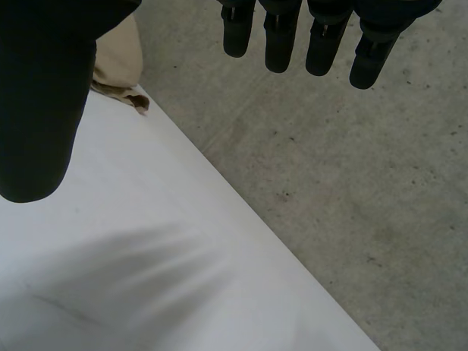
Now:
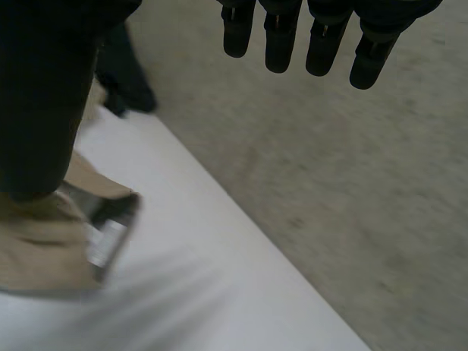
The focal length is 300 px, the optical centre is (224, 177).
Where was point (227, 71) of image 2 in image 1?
[216, 37]
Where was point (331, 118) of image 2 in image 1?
[323, 88]
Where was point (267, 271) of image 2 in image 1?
[254, 241]
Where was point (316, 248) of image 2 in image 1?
[305, 222]
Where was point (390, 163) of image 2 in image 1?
[382, 134]
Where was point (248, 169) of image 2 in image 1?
[235, 140]
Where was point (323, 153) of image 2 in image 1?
[314, 124]
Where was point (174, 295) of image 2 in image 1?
[153, 250]
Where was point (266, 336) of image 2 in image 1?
[254, 301]
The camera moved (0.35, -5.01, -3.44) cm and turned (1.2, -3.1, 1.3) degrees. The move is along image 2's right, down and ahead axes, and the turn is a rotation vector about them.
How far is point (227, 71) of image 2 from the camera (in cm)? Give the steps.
In image 1: (216, 37)
Lens distortion: small
With the camera's turn undone = (216, 37) rotated by (-1.2, 3.1, -1.3) degrees = (229, 45)
Disparity in y = 45 - 71 = -26 px
Pixels from centre = 45 - 177 = -132 px
Depth = (focal length * move down - pixels from centre * move ahead) / disparity = (300 * (-5.01) - (-132) * (-3.44)) / (-26) = (-1503 - 454.08) / (-26) = -1957.08 / (-26) = 75.3 cm
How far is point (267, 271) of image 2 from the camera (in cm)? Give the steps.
In image 1: (254, 241)
Lens distortion: small
With the camera's turn undone = (254, 241) rotated by (-1.2, 3.1, -1.3) degrees = (272, 247)
Disparity in y = 247 - 271 = -24 px
Pixels from centre = 247 - 177 = 70 px
Depth = (focal length * move down - pixels from centre * move ahead) / disparity = (300 * (-5.01) - 70 * (-3.44)) / (-24) = (-1503 - (-240.8)) / (-24) = -1262.2 / (-24) = 52.6 cm
